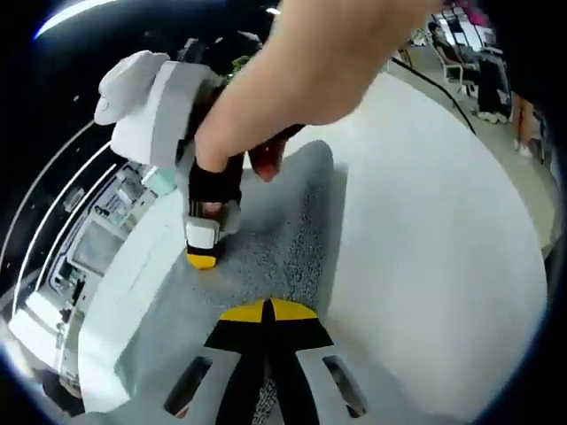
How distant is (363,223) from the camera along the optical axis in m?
0.13

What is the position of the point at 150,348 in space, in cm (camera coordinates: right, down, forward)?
(-12.5, 13.4, 12.0)

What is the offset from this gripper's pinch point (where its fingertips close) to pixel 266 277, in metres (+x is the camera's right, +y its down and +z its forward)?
(-0.004, -0.006, 0.005)

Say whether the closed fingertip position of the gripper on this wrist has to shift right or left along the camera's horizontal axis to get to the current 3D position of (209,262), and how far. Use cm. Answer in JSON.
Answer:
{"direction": "left", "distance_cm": 5.6}

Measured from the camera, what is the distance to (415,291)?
0.245ft

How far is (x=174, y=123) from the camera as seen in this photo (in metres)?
0.08

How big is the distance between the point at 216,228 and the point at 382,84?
0.55m

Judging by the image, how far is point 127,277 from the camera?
0.35 meters

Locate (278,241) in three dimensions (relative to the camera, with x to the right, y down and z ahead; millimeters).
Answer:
(3, 21, 150)

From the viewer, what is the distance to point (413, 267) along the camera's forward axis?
0.08 m

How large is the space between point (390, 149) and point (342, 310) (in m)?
0.17

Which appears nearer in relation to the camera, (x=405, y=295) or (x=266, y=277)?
(x=405, y=295)

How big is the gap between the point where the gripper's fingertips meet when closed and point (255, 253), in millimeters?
35

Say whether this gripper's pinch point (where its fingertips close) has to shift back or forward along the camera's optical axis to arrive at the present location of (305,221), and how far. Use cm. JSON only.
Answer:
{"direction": "forward", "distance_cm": 2.8}

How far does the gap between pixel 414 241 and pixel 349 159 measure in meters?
0.13

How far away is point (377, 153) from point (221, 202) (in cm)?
16.8

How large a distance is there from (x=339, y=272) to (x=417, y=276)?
51 mm

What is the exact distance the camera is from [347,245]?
0.403 feet

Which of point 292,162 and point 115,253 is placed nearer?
point 292,162

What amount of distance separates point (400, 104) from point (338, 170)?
0.686ft

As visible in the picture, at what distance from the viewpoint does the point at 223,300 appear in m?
0.13

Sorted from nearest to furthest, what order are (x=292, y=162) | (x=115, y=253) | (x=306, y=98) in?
(x=306, y=98) < (x=292, y=162) < (x=115, y=253)

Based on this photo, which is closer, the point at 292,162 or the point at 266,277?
the point at 266,277

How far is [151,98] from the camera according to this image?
70 mm

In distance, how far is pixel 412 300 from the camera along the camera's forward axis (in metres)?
0.07

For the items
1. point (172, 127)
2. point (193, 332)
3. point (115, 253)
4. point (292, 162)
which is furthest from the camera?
point (115, 253)

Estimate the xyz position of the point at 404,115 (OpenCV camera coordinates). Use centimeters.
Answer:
(19.3, -14.8, 20.0)
